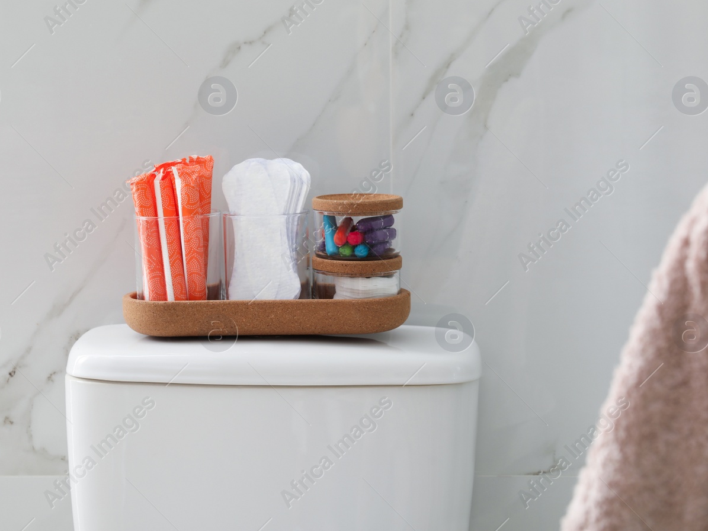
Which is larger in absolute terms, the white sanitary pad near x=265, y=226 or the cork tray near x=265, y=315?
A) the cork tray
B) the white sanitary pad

A

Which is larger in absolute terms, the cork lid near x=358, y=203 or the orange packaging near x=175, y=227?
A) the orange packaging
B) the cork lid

A

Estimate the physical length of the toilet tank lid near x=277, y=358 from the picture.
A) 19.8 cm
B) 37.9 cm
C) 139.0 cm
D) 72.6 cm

B

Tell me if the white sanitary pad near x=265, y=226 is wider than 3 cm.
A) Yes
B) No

A

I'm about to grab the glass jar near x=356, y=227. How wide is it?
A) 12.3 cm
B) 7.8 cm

B

